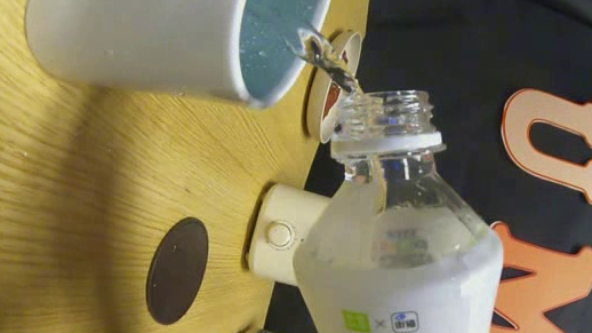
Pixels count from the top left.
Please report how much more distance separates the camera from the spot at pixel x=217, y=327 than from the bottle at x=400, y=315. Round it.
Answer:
~31 cm
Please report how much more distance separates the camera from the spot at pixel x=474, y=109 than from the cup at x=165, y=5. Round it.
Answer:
~68 cm
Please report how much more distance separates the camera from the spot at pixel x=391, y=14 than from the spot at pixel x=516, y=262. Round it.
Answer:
~24 cm
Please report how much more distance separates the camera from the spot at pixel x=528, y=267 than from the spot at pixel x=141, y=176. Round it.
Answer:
~40 cm
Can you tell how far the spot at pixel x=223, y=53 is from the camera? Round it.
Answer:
~8 cm
